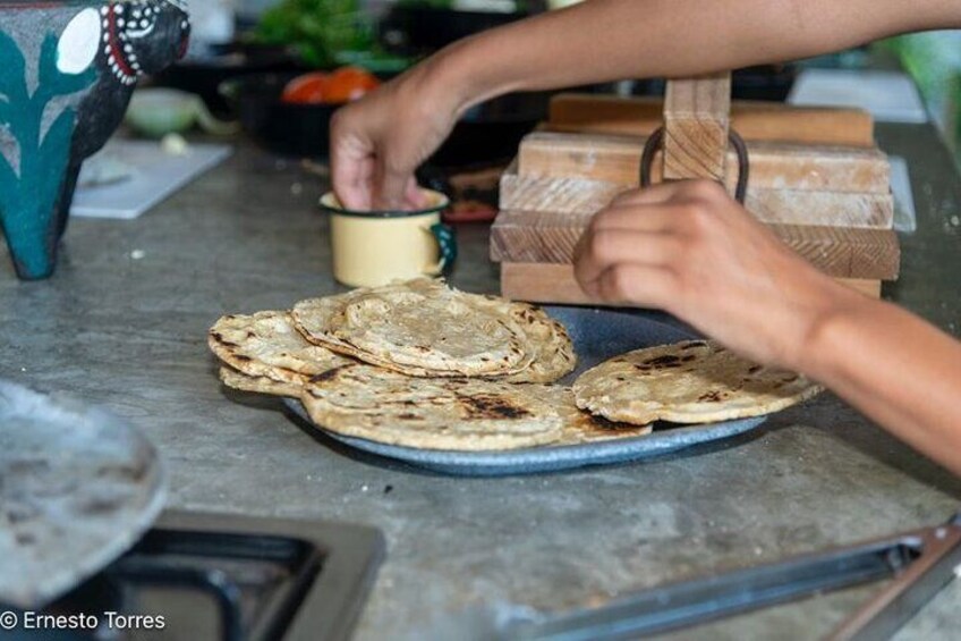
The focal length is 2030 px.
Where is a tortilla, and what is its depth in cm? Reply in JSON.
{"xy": [439, 331], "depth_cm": 115.5}
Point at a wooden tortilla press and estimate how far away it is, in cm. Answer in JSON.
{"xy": [695, 134], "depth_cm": 124.9}
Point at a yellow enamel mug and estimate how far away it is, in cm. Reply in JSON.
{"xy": [389, 243], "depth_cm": 135.2}
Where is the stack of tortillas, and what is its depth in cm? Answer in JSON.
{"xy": [440, 370], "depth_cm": 110.9}
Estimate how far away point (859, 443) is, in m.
1.111
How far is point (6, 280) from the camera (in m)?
1.370
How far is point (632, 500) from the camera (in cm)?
103.5
